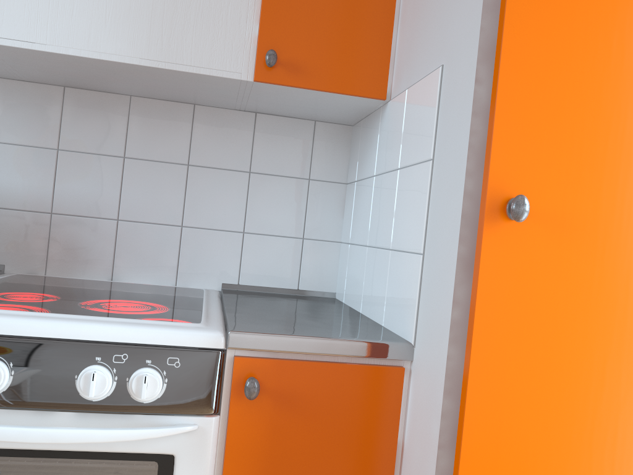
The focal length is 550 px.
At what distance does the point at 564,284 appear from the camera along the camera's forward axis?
0.83m

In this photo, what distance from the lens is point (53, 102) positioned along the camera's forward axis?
159cm

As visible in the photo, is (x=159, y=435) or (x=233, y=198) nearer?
(x=159, y=435)

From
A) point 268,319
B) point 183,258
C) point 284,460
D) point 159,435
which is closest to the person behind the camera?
point 159,435

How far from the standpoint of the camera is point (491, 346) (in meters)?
0.82

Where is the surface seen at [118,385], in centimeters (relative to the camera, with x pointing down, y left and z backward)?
(27, 32, -97)

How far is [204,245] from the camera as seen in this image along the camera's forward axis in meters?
1.67

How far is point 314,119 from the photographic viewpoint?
5.60 ft

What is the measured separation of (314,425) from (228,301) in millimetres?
459

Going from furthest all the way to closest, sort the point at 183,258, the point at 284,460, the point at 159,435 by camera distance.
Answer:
the point at 183,258 → the point at 284,460 → the point at 159,435

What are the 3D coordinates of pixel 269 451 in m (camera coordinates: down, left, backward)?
(0.41, 0.06, -1.03)

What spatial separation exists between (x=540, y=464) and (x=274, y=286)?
996 mm

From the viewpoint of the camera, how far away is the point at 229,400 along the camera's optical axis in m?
1.03

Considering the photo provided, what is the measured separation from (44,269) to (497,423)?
4.29 ft

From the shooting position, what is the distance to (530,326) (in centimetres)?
83

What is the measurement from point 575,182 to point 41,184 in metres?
1.39

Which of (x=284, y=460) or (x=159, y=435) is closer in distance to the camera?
(x=159, y=435)

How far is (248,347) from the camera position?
3.35 feet

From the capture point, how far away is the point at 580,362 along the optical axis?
32.9 inches

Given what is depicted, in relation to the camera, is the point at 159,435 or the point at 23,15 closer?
the point at 159,435

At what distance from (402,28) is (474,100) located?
51 cm

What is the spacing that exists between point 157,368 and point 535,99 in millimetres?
773

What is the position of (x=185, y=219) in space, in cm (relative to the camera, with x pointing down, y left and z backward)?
(-3, 35, -166)
